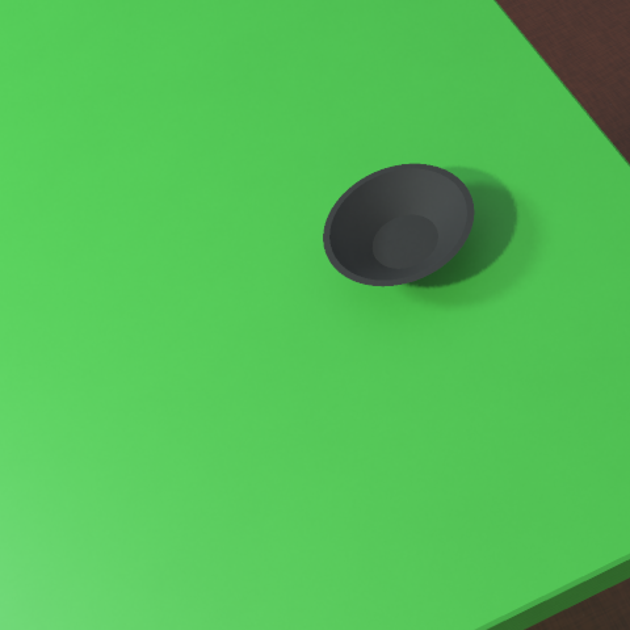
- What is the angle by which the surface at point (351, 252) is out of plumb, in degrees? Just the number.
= 50
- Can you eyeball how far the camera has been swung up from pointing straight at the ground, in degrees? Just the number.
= 40
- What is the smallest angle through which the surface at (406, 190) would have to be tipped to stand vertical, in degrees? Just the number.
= 50
